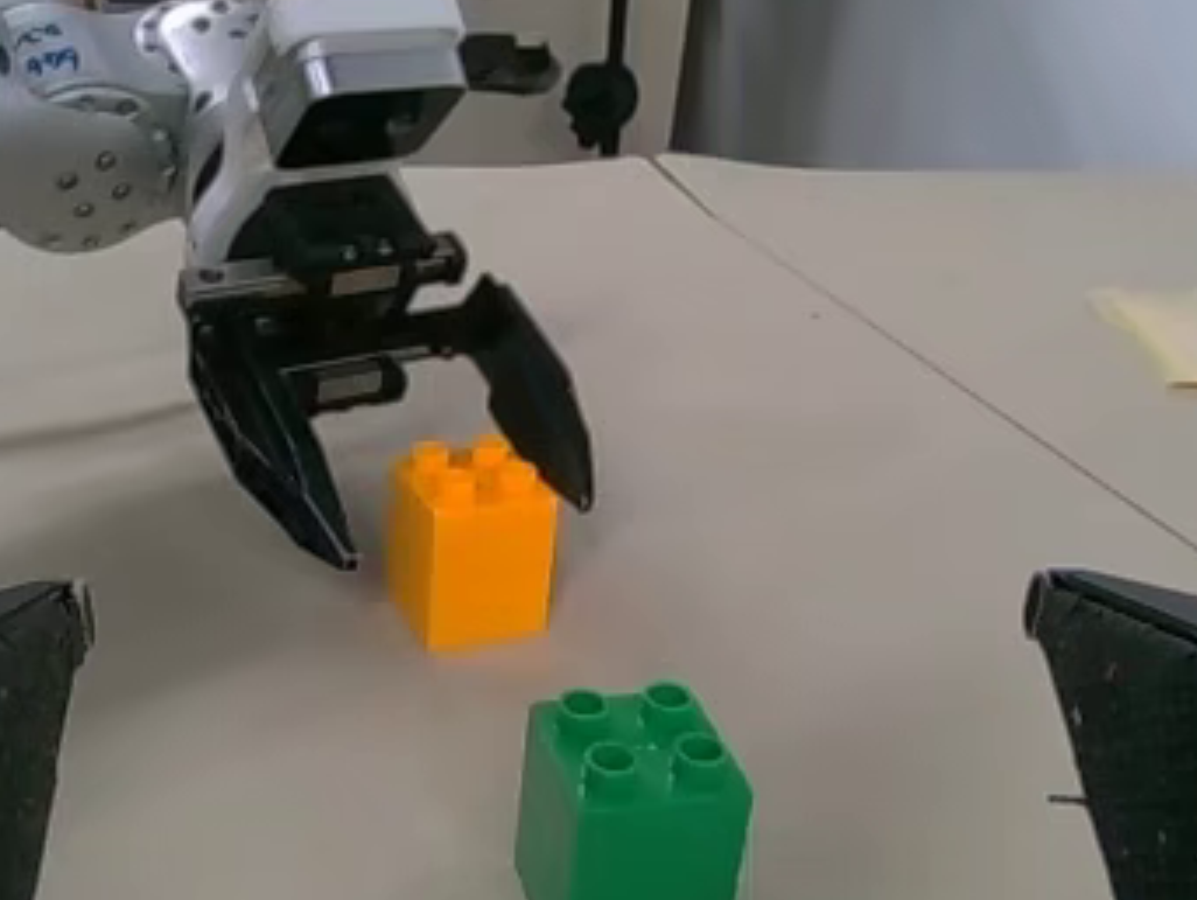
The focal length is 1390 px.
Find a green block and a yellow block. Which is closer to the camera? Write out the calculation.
Green block: at (635, 793), depth ~ 22.9 cm
Yellow block: at (470, 513), depth ~ 31.4 cm
Depths: 22.9 < 31.4
Answer: green block
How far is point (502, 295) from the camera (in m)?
0.38
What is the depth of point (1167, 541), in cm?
40.4
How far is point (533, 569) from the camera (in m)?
0.33
